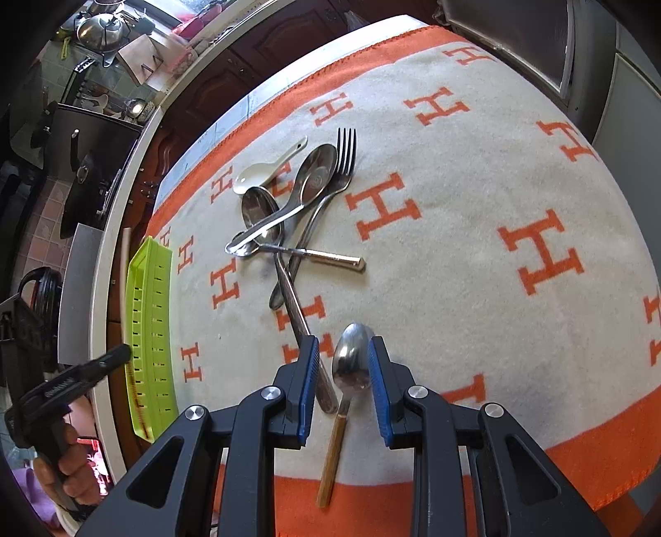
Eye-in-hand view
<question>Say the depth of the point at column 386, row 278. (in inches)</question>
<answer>6.4 inches</answer>
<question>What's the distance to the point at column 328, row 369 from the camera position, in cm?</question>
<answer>16.8 centimetres</answer>
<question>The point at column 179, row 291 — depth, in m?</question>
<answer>0.293 metres</answer>
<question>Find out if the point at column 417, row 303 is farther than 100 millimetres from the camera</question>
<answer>Yes</answer>
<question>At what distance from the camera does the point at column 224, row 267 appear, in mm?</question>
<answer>248 millimetres</answer>
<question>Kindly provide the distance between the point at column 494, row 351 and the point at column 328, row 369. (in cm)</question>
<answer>10.9 centimetres</answer>
